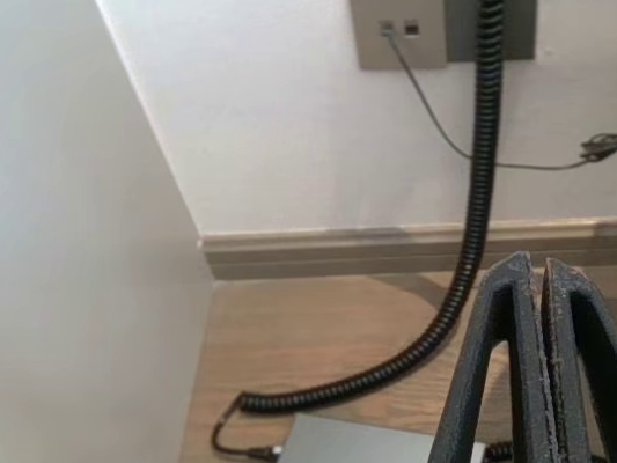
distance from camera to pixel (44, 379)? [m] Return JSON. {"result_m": 0.568}
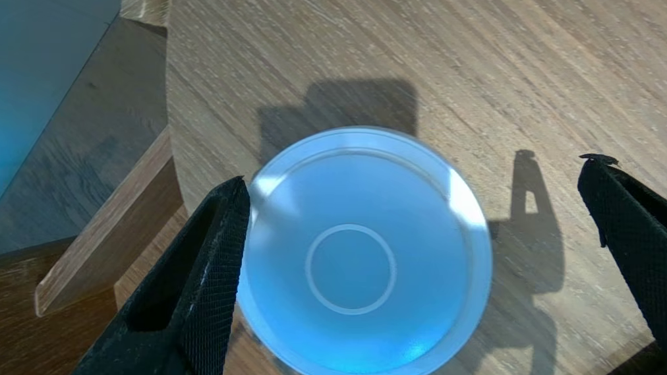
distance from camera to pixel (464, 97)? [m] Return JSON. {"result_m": 0.163}
